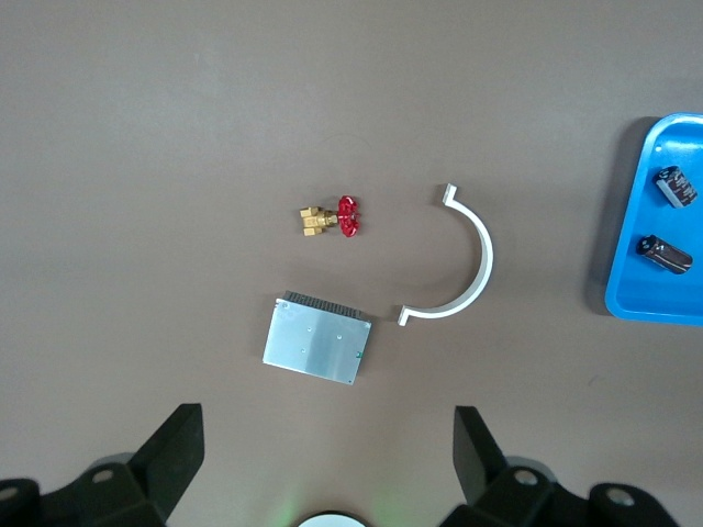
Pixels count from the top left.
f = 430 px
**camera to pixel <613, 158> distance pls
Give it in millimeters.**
541 millimeters

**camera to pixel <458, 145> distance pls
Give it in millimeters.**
539 millimeters

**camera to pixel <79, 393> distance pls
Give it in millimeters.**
645 millimeters

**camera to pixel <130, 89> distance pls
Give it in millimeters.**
528 millimeters

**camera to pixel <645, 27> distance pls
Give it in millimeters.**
500 millimeters

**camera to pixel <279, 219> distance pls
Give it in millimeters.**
569 millimeters

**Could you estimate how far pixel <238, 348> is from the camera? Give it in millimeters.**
621 millimeters

